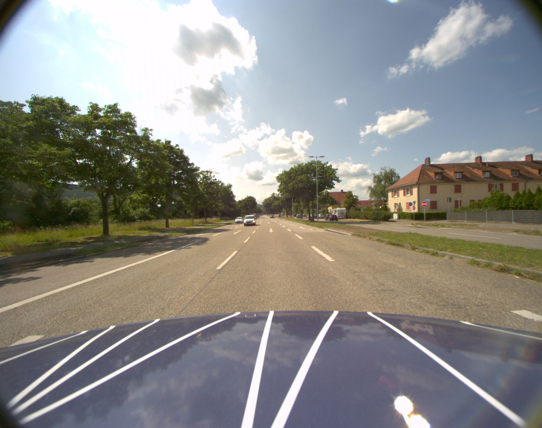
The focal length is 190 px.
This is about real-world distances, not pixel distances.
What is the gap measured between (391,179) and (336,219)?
23965mm

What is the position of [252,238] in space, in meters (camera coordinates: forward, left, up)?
(14.44, 1.48, -1.69)

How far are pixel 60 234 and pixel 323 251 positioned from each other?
23511mm

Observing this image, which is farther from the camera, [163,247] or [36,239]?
[36,239]

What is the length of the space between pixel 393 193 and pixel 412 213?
10.8 m

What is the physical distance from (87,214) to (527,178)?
75.0 meters

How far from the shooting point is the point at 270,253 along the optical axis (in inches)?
331

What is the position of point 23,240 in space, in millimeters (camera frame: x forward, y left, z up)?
(15457, 20222, -1984)

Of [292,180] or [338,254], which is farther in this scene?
[292,180]

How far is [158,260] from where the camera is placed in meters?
8.26

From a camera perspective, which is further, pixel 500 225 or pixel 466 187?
pixel 466 187

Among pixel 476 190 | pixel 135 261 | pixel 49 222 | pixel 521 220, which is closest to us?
pixel 135 261

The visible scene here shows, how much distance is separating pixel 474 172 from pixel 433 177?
319 inches

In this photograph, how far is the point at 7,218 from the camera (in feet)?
66.9

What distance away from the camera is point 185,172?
86.7 feet

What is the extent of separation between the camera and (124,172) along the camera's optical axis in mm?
17203

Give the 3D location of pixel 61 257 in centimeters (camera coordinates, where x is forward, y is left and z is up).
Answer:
(929, 1027, -201)

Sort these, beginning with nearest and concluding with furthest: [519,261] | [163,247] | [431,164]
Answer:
[519,261]
[163,247]
[431,164]

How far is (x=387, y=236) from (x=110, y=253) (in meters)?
15.2

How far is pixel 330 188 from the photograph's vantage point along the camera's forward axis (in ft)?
109

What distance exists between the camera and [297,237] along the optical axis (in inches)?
527

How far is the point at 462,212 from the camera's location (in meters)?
22.5

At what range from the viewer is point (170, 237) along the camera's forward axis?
17.0m
